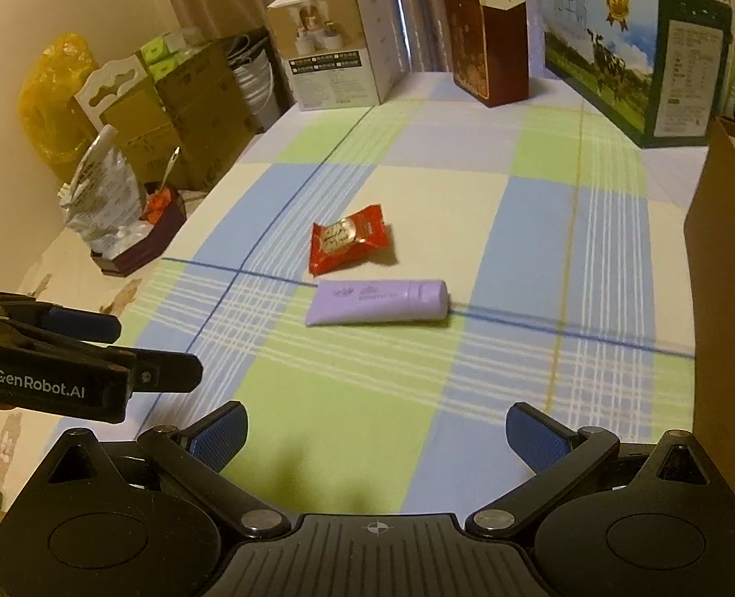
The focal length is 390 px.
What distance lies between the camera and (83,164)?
787mm

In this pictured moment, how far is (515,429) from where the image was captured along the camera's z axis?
0.118 m

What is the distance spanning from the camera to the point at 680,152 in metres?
0.334

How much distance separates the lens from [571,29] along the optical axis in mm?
388

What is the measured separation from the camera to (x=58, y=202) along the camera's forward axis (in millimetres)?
1169

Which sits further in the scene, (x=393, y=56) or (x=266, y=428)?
(x=393, y=56)

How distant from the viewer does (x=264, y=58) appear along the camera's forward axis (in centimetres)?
122.3

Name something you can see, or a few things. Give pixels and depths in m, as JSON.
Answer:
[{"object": "table", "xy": [672, 288], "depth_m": 0.243}]

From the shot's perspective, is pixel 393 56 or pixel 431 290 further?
pixel 393 56

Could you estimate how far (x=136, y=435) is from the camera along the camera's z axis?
272 mm

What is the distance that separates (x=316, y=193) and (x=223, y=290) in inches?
5.60

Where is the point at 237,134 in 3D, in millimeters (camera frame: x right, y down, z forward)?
(-433, -548, 1198)

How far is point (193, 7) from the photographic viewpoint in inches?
49.59

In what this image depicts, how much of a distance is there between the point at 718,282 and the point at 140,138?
1.223 metres

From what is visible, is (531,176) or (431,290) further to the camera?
(531,176)

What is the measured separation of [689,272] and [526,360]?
17.0cm

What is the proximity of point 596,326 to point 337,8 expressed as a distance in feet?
1.500

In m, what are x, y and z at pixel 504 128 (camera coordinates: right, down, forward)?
(0.158, -0.199, 0.415)
